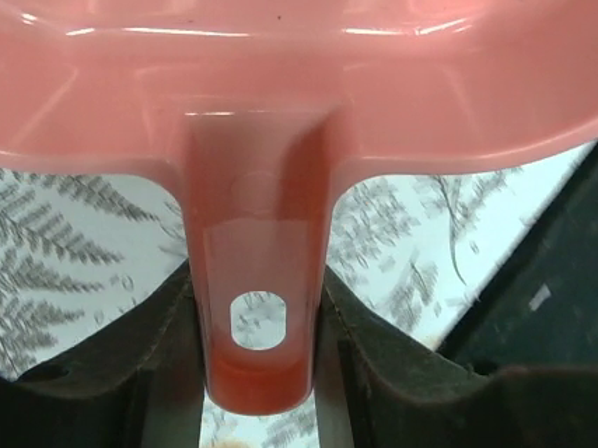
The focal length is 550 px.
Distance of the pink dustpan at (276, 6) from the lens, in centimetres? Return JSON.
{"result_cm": 11.7}
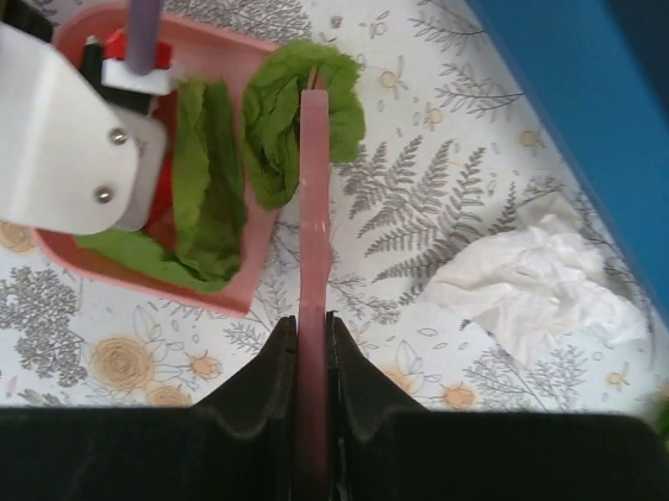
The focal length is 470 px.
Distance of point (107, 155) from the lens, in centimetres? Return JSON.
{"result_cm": 15.0}
